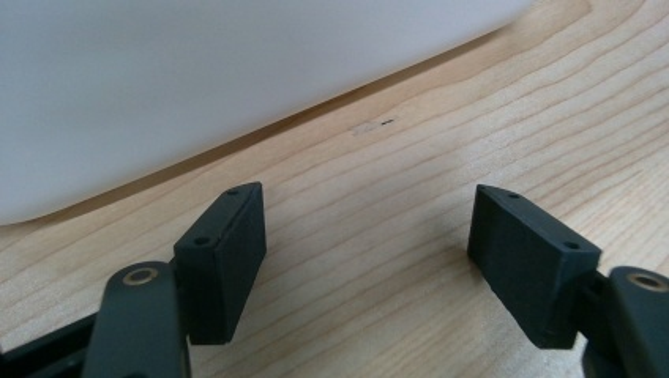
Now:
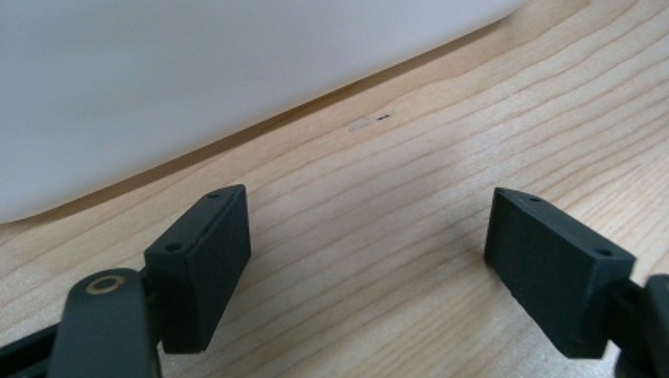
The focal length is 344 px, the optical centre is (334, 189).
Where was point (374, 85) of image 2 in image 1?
[378, 90]
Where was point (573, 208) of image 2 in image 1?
[574, 213]
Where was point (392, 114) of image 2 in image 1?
[395, 119]
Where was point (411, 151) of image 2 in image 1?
[414, 156]
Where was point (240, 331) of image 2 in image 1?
[245, 332]
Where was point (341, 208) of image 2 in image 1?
[345, 211]
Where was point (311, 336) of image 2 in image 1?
[315, 337]
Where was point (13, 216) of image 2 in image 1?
[23, 217]
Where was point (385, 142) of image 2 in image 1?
[389, 146]
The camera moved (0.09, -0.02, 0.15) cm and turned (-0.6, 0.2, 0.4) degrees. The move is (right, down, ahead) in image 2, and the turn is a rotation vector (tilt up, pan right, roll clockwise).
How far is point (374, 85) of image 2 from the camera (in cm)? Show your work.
Same point in image 1: (378, 90)
Lens distortion: small
With the camera's turn undone = (378, 90) rotated by (0.6, -0.2, -0.4) degrees = (376, 86)
Parallax in x = 376 − 374 = 2 px, too small to triangulate
Depth by eye ≈ 13.9 cm
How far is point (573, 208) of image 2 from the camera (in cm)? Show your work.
Same point in image 1: (574, 213)
Lens distortion: small
With the camera's turn undone = (574, 213) rotated by (0.6, -0.2, -0.4) degrees = (572, 208)
Parallax in x = 572 − 573 = -1 px, too small to triangulate
Depth by eye ≈ 11.4 cm
